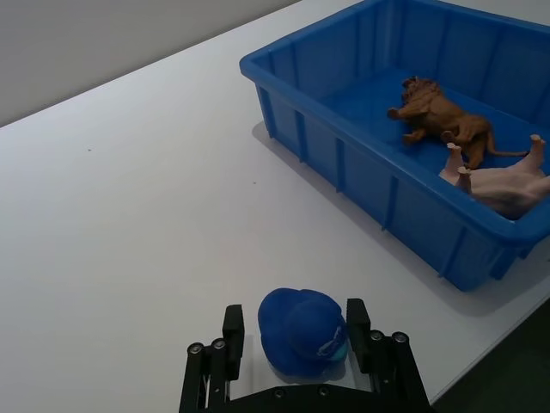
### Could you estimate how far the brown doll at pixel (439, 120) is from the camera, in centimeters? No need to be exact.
25 cm, roughly.

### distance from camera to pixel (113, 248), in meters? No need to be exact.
Estimated at 0.25 m.

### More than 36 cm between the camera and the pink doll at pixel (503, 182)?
No

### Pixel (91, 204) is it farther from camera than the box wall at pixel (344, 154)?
Yes

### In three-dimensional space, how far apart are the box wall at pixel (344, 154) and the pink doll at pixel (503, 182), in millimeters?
Close to 93 mm.

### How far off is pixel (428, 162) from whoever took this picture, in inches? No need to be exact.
Depth: 10 in.

